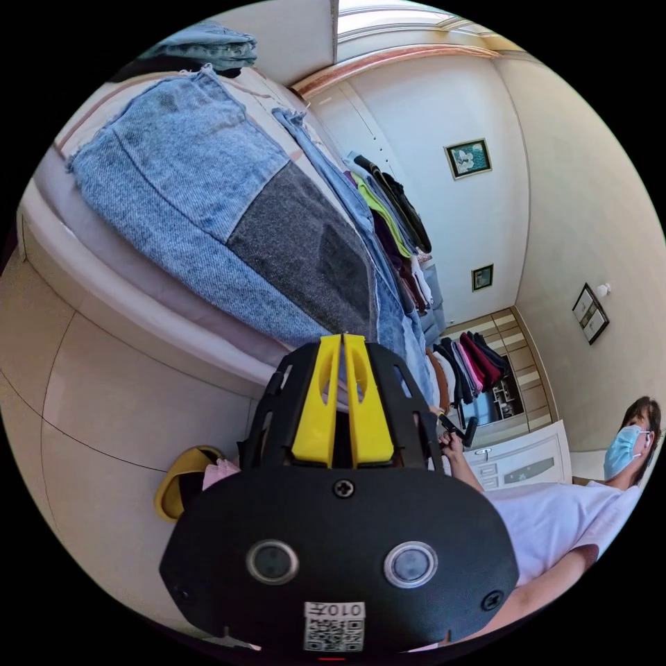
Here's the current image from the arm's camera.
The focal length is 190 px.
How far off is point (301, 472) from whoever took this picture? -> Approx. 5.0 cm.
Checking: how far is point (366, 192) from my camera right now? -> Approx. 68.9 cm.
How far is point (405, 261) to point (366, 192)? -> Approx. 44.9 cm.
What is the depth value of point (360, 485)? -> Approx. 4.6 cm.
